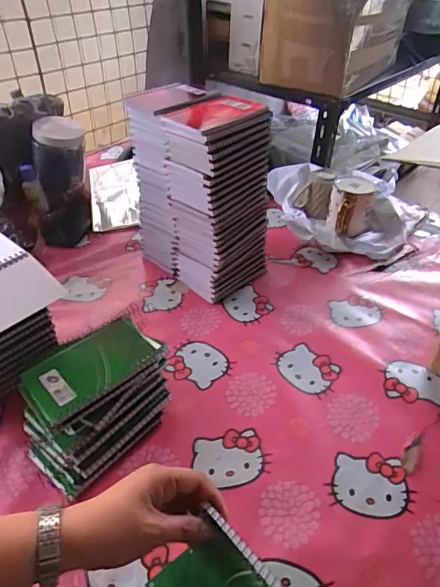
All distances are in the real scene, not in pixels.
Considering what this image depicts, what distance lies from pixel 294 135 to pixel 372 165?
26.1 cm

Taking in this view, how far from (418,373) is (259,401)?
221 millimetres

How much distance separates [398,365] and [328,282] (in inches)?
7.54

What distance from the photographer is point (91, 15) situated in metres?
1.01

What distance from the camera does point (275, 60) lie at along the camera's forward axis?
104.9 centimetres

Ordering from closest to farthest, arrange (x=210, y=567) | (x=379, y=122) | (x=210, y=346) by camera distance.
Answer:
(x=210, y=567) < (x=210, y=346) < (x=379, y=122)

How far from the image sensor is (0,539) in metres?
0.35

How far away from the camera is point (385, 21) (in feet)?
3.42

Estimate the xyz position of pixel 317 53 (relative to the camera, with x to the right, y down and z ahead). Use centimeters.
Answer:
(21.9, -54.1, 97.2)

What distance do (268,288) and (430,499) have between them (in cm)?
37.7

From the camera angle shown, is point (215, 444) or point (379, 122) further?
point (379, 122)

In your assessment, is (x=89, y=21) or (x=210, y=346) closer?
(x=210, y=346)

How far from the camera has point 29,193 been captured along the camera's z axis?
85.6 cm

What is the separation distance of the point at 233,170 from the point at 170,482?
39.4cm

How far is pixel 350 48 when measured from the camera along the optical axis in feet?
3.10

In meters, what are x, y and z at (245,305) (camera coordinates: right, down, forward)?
(0.041, 0.019, 0.712)

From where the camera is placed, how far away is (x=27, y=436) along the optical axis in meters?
0.54

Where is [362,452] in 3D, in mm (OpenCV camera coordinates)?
(167, 185, 525)

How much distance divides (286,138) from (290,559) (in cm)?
114.1

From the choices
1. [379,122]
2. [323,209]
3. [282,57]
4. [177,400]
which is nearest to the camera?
[177,400]

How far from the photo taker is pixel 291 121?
157.1 cm

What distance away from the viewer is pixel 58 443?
1.528 feet

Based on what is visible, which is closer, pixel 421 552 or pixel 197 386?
pixel 421 552
